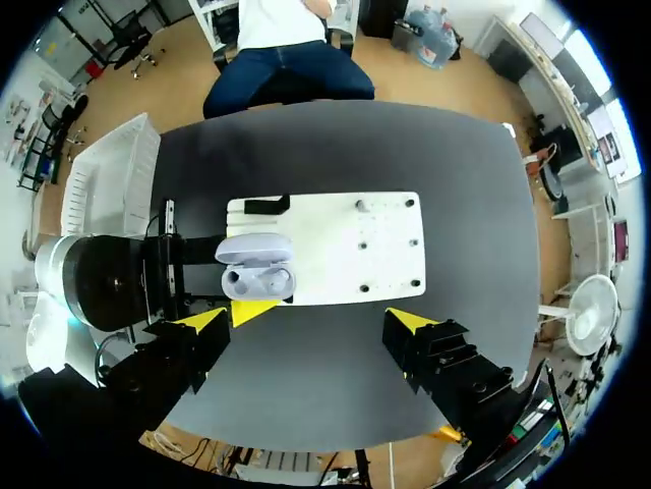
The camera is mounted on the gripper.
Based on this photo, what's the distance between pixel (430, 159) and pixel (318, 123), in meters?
0.206
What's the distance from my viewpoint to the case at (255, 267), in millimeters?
129
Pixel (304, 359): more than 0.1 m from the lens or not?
Yes
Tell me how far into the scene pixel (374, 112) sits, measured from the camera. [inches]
13.2
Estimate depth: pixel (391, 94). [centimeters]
116.6
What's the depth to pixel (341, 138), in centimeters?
33.0
